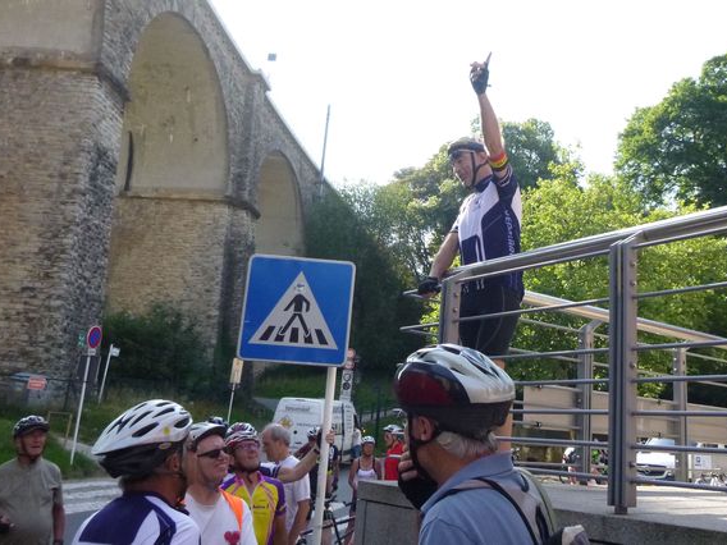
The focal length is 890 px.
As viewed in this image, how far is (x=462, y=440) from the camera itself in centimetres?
205

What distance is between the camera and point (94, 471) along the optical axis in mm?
17244

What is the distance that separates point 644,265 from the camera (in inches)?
1062

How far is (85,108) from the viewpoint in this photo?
21421 mm

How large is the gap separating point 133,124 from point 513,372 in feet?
51.6

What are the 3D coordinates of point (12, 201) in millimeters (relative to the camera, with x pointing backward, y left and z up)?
(-21252, 8452, 1709)

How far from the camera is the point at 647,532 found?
120 inches

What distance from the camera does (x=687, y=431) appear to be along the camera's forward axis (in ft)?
21.7

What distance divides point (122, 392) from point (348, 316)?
2097 centimetres

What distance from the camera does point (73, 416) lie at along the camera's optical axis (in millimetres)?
20187

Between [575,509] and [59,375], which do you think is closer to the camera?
[575,509]

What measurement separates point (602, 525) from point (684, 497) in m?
1.79

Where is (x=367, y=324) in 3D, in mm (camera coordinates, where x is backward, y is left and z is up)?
(-43159, -218, -2526)

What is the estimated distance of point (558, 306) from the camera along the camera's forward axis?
14.1ft

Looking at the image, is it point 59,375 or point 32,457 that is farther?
point 59,375

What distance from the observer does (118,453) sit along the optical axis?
2.71 meters

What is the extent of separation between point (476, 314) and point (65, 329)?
58.8ft

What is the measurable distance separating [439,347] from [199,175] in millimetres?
30377

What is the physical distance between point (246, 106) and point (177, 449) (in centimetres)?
3169

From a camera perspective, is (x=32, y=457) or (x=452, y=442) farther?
(x=32, y=457)

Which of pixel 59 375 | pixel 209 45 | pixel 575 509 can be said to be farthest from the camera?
pixel 209 45

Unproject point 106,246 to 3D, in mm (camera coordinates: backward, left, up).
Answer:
(-22796, 6617, 676)

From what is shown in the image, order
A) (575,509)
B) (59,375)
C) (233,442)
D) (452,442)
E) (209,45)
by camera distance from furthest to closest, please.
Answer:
(209,45) → (59,375) → (233,442) → (575,509) → (452,442)
